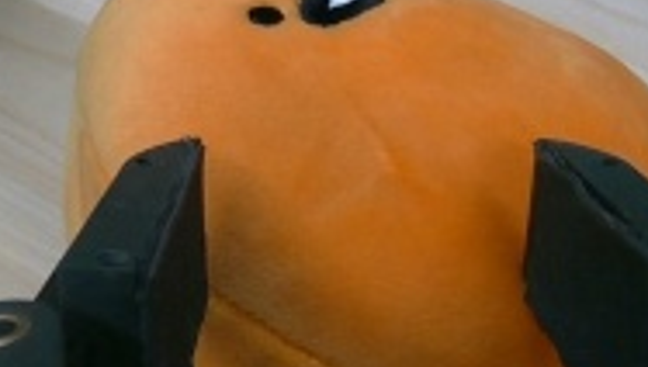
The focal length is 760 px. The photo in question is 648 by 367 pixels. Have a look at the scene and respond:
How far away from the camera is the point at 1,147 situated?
239mm

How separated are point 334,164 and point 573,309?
4.0 cm

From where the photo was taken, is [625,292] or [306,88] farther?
[306,88]

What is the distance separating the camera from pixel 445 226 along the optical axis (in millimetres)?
107

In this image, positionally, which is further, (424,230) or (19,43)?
(19,43)

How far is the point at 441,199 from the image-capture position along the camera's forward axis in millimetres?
109

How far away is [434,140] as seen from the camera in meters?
0.11

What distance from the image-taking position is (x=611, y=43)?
0.837 feet

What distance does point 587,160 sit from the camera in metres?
0.09

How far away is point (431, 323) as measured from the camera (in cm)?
10.1

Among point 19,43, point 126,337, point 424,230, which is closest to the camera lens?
point 126,337

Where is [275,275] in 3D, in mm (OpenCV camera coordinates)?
(-7, 13, 108)

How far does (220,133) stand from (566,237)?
0.194 feet

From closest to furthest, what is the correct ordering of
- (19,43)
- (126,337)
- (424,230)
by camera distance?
(126,337) → (424,230) → (19,43)

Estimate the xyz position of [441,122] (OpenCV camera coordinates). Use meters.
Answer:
(0.018, -0.009, 0.117)

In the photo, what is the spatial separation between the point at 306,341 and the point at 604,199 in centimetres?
4.4

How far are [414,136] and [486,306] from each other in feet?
0.09

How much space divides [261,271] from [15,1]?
199mm

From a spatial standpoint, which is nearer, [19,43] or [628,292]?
[628,292]

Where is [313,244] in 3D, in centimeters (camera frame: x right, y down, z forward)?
(-0.2, 0.8, 10.8)

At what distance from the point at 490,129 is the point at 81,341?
0.238 feet

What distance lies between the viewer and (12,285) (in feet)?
0.72

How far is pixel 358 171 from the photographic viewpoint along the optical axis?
0.11m
